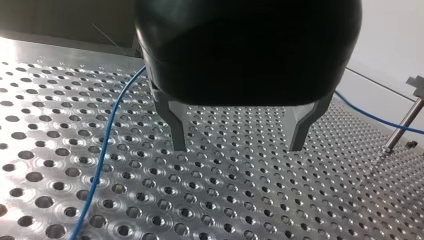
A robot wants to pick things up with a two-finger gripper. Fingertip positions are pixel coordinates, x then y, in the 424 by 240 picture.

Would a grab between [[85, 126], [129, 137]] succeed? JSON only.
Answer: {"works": true}

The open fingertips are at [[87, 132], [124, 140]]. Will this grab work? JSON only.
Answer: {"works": true}

